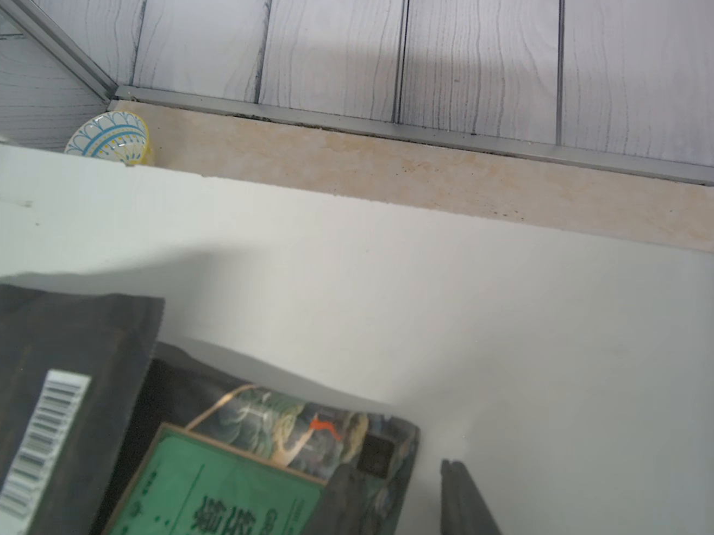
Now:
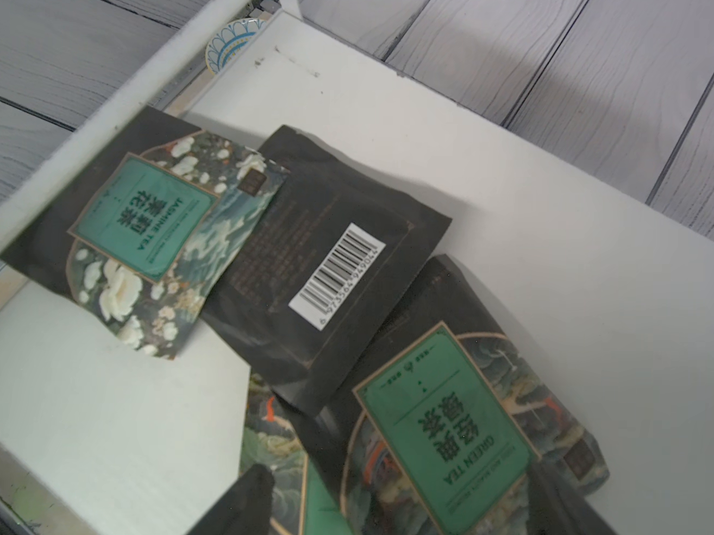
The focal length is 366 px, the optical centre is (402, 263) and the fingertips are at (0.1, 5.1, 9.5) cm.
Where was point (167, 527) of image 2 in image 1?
out of view
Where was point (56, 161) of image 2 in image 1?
out of view
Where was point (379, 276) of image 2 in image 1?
[84, 426]
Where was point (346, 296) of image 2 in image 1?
[47, 480]
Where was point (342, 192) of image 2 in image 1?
[38, 335]
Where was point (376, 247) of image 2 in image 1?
[80, 387]
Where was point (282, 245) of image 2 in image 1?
out of view
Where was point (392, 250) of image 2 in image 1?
[99, 380]
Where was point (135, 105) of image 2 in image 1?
out of view
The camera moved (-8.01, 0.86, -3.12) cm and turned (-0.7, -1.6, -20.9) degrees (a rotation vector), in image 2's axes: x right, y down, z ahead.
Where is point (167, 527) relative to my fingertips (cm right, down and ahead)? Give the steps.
Match in image 1: out of view, so can't triangulate
Depth ≈ 11.6 cm
Right of the camera ≈ -7.5 cm
Down from the camera ≈ 7.8 cm
Offset = (right, down, depth) - fingertips = (-7.5, 7.8, 11.6) - (0.1, 5.1, 9.5) = (-7.6, 2.7, 2.1) cm
Is that point where the fingertips would close? no
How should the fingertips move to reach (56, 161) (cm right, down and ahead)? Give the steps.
Match in image 1: out of view, so can't triangulate
Depth ≈ 12.5 cm
Right of the camera ≈ -11.8 cm
Down from the camera ≈ -3.3 cm
Offset = (right, down, depth) - fingertips = (-11.8, -3.3, 12.5) - (0.1, 5.1, 9.5) = (-11.9, -8.4, 3.0) cm
Is that point where the fingertips would close? no
